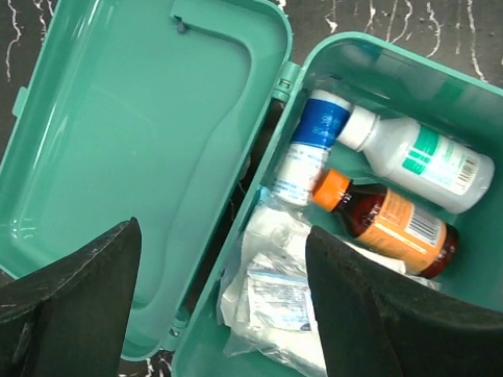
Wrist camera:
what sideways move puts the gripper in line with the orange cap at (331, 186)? 75 millimetres to the right
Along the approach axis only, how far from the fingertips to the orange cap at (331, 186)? 100 millimetres
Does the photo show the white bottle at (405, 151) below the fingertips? no
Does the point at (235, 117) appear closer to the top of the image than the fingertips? yes
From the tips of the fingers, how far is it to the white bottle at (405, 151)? 174 millimetres
